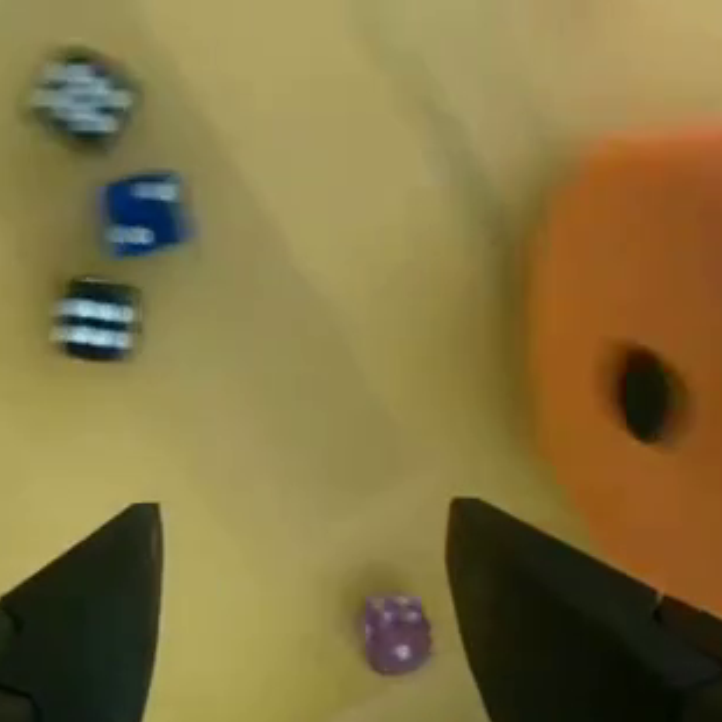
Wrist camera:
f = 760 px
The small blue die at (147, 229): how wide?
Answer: 15 millimeters
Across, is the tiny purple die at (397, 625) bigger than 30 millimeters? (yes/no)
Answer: no
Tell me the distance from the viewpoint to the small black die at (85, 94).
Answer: 125 millimeters
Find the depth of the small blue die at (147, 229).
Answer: 137 millimeters
